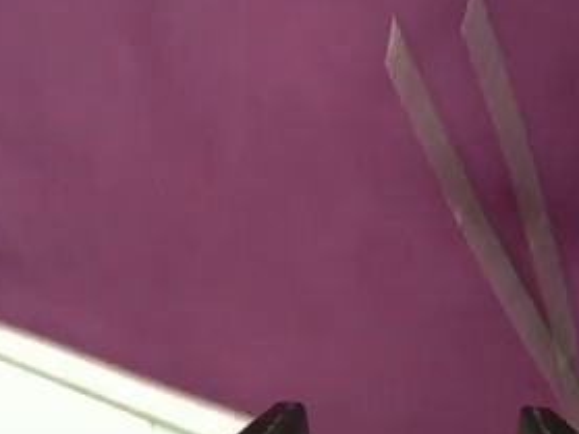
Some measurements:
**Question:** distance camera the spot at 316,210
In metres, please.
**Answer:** 0.221 metres

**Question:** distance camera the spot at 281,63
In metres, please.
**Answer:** 0.207 metres

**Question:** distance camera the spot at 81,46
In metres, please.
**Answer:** 0.215 metres

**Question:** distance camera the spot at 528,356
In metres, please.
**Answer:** 0.226 metres

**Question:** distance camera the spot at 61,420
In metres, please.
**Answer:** 0.273 metres

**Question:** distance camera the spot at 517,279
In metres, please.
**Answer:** 0.217 metres

